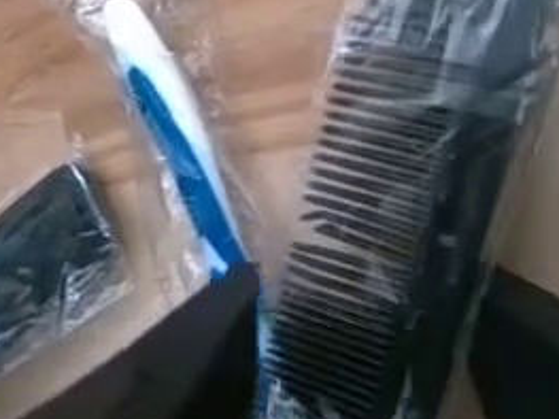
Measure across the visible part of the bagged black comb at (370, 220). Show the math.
True size ≈ 2.9 cm
Edges: (303, 198), (492, 261)
Size in the image = sqrt((492 - 303)^2 + (261 - 198)^2) = 199 px
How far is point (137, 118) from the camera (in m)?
0.151
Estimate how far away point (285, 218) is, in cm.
13.2
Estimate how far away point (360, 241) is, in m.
0.101
